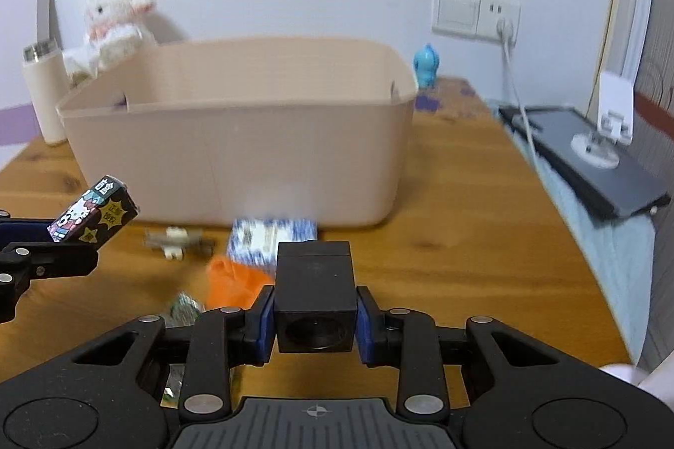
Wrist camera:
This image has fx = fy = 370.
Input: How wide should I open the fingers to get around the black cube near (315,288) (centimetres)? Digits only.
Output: 2.9
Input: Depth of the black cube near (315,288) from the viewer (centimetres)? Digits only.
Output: 12.9
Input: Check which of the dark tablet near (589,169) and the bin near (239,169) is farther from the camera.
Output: dark tablet
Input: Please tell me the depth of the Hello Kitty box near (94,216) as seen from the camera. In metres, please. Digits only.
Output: 0.177
